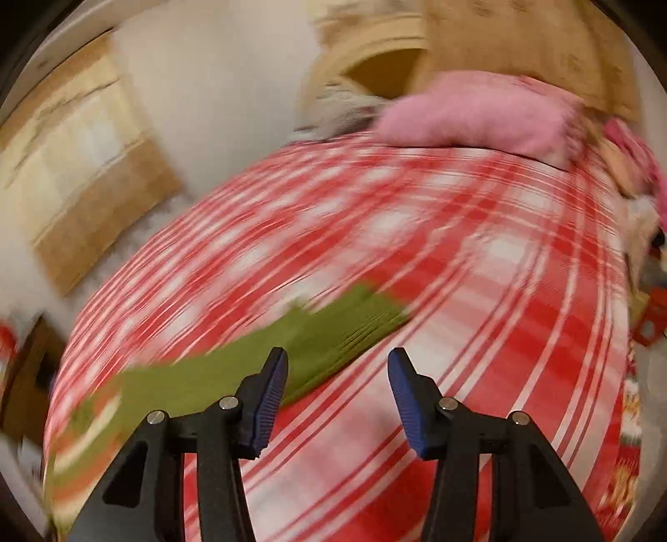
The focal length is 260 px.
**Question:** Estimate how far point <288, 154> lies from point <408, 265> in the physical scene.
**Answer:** 36.7 in

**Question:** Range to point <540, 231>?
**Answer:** 9.4 in

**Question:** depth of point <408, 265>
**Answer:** 11.0 in

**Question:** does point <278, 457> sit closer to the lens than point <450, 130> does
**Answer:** yes

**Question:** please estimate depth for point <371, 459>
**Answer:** 5.8 in

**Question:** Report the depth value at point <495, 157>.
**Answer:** 16.7 in

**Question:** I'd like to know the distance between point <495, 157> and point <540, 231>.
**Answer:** 11.6 in

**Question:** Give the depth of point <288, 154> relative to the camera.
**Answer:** 38.8 in

